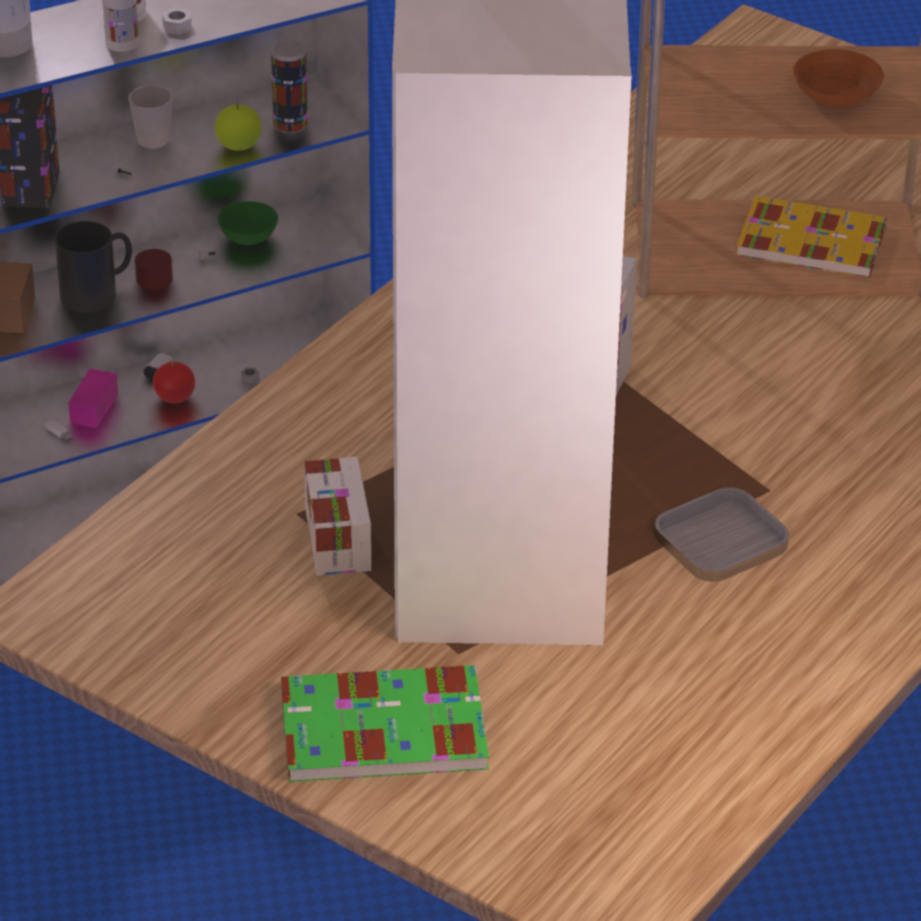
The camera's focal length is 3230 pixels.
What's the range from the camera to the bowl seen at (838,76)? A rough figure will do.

approx. 13 feet

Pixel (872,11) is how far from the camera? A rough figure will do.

approx. 21 feet

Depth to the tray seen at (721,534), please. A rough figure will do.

approx. 12 feet

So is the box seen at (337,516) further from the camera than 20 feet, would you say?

no

